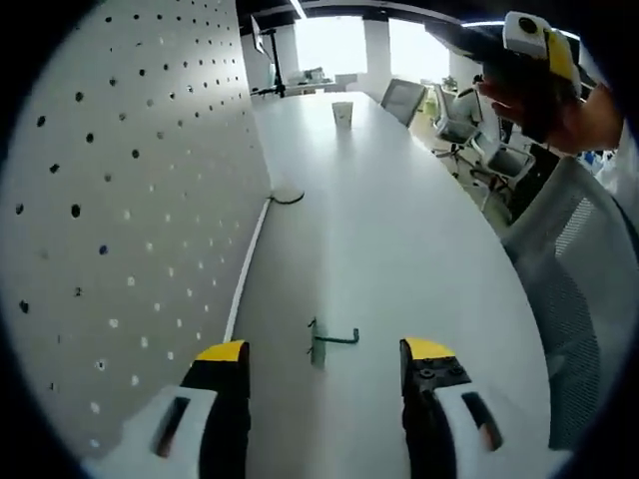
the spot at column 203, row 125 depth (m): 0.142
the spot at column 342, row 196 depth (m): 0.328
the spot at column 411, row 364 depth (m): 0.077
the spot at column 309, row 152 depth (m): 0.470
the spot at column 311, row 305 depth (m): 0.204
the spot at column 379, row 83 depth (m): 3.961
